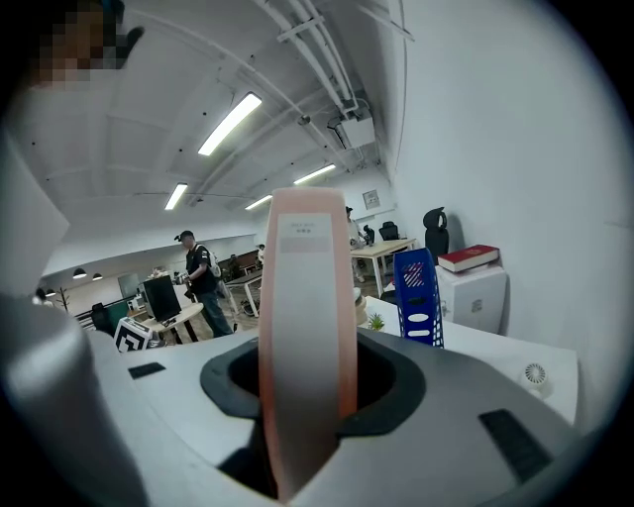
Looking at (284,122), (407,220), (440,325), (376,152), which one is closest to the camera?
(440,325)

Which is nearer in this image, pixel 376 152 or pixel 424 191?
pixel 424 191

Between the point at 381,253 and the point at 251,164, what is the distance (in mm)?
3919

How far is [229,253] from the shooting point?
242.18 inches

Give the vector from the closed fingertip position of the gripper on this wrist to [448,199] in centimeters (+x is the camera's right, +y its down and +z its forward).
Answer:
(104.6, -45.6, 79.7)

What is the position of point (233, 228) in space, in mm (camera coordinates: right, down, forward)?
(-3495, -981, 5914)

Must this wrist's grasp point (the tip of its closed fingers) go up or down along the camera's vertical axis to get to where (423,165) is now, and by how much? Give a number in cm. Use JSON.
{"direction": "up", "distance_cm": 91.0}

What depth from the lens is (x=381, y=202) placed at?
4.553 m

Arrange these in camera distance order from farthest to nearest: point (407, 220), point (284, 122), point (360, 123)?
point (407, 220) → point (284, 122) → point (360, 123)

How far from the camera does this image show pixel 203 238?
4.802 metres

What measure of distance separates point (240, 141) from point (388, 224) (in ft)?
13.925

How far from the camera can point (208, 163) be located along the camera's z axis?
9.705ft

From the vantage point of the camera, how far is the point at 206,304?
1.839 metres

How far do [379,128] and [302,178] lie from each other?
2.350 metres

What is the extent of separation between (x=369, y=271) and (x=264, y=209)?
502.1 centimetres

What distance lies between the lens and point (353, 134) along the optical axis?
2324 mm

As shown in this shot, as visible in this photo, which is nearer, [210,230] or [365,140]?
[365,140]

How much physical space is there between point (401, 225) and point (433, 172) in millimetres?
3507

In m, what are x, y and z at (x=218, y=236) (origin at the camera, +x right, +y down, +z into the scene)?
(-3.826, -0.594, 5.329)

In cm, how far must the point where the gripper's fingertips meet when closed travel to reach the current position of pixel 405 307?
37.1

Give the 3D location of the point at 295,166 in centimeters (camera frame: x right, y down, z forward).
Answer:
(-59.5, -261.5, 426.0)

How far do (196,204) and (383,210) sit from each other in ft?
21.807

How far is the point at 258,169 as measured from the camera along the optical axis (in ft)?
12.824

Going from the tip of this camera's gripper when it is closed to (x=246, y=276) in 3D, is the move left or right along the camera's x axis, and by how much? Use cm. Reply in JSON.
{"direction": "left", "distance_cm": 161.9}

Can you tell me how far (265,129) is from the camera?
2425 millimetres

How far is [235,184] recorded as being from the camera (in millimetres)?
4330
